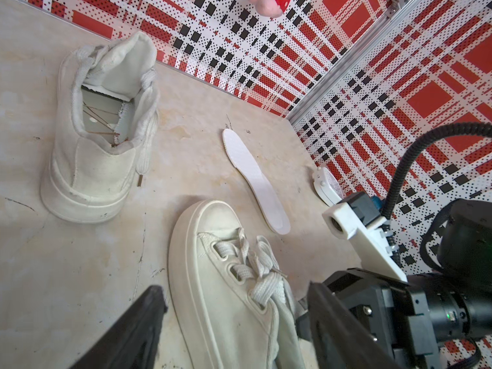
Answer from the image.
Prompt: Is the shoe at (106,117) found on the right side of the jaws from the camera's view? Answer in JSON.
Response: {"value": false}

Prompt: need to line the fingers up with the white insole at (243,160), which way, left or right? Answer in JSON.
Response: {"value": "right"}

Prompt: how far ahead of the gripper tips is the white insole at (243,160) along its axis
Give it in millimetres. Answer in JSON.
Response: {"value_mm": 364}

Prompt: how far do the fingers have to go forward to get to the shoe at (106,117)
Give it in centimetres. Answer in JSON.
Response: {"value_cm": 24.2}

